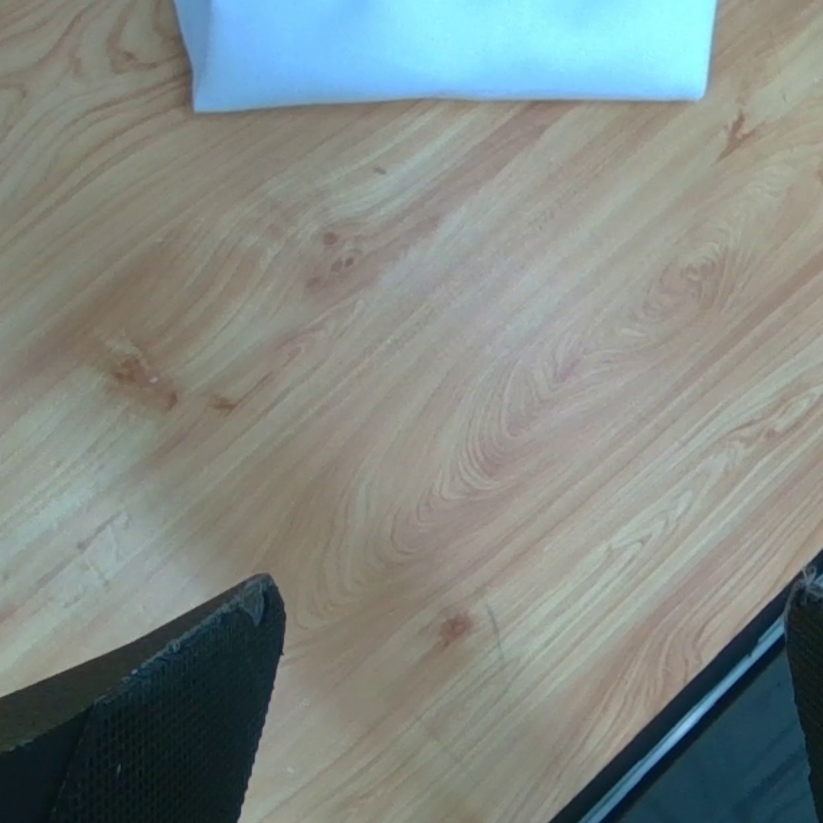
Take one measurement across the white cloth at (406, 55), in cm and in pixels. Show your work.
Physical size: about 21.0 cm
Endpoints: (189, 55), (709, 55)
Size in the image = 709 - 189 = 520 px
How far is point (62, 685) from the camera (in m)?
0.094
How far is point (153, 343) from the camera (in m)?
0.331
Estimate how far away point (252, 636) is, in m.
0.132
